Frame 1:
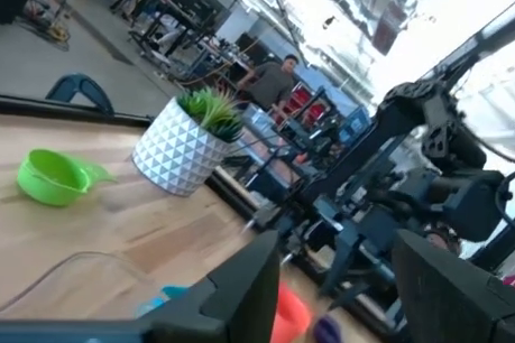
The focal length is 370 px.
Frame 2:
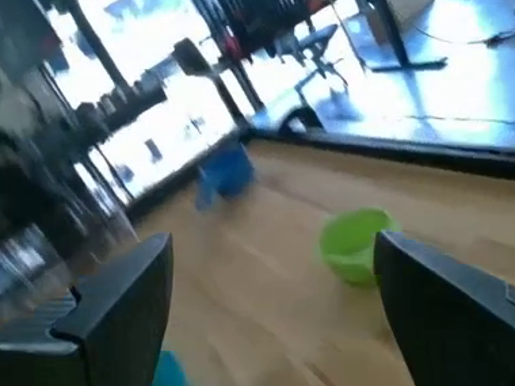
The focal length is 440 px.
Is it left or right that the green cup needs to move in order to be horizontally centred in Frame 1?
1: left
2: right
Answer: 2
